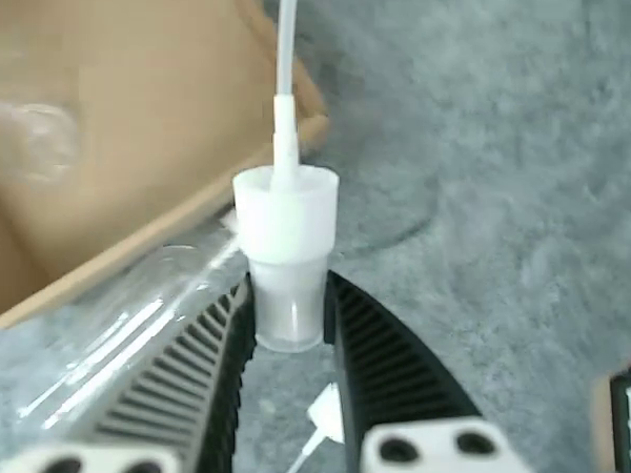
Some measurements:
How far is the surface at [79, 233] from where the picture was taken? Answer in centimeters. roughly 23.4 cm
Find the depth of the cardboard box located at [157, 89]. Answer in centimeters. roughly 22.3 cm
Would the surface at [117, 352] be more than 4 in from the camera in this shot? yes
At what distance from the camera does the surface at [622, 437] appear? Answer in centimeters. roughly 22.0 cm
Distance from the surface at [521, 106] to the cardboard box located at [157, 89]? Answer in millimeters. roughly 163 mm
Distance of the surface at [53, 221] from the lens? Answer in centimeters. roughly 23.5 cm
